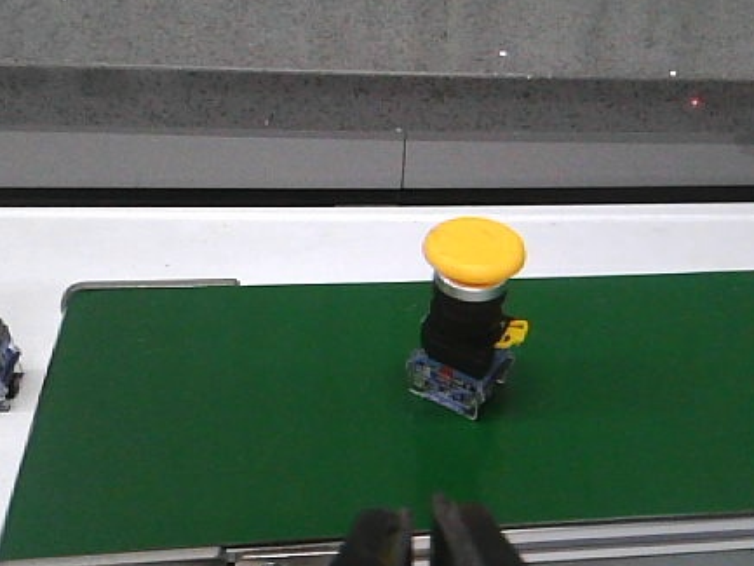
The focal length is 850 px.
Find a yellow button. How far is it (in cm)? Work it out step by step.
Pixel: (472, 251)
Endpoints: (424, 251), (525, 251)
Size in the image = 525 - 424 = 101 px
Actual size ~ 3.7 cm
Depth = focal length * actual size / size in the image = 850 * 3.7 / 101 = 31.1 cm
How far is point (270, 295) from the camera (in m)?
0.405
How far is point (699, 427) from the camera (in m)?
0.355
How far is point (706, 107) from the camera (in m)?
0.567
